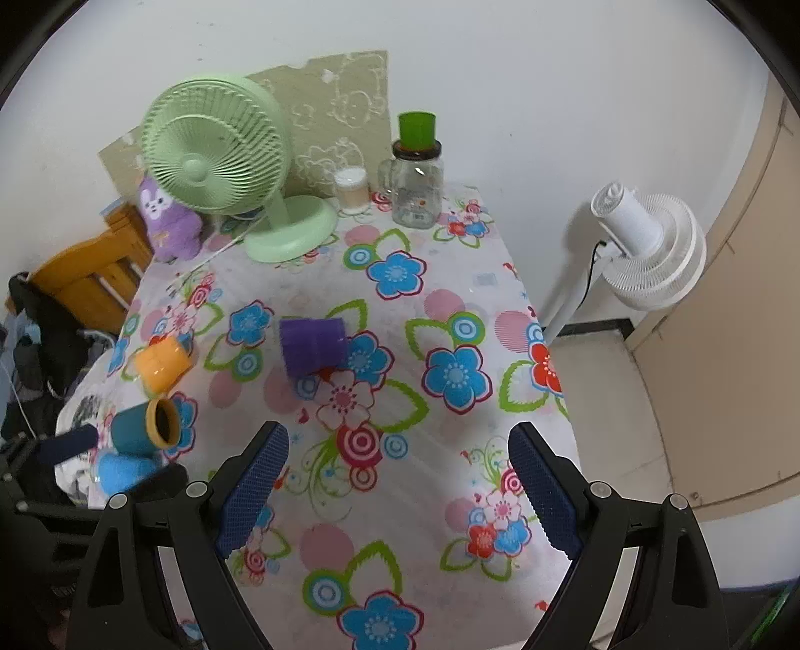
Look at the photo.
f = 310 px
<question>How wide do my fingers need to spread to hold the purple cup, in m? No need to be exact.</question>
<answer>Approx. 0.07 m.</answer>
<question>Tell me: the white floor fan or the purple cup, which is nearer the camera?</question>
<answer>The purple cup.</answer>
